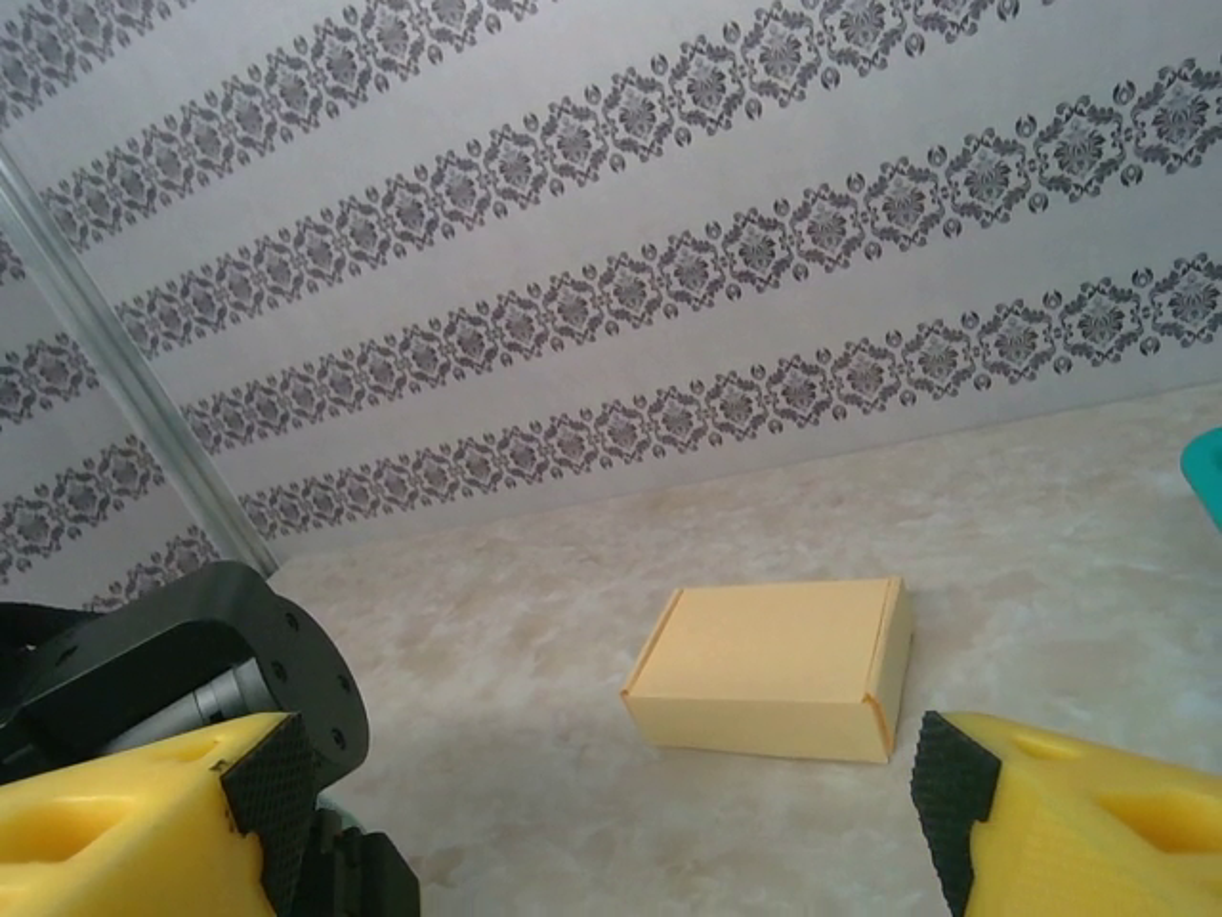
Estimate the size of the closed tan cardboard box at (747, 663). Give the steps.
Physical span ≈ 15.6 cm
Edges: (640, 658), (905, 671)
Span in pixels = sqrt((905 - 640)^2 + (671 - 658)^2) = 265 px
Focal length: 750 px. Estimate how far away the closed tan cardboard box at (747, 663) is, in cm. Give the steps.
Distance = focal length * physical span / span in pixels = 750 * 15.6 / 265 = 44.2 cm
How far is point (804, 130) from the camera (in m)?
0.576
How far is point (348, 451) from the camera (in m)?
0.879
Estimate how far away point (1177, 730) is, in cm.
34.5
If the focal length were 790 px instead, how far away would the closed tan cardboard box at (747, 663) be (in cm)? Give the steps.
Distance = focal length * physical span / span in pixels = 790 * 15.6 / 265 = 46.5 cm
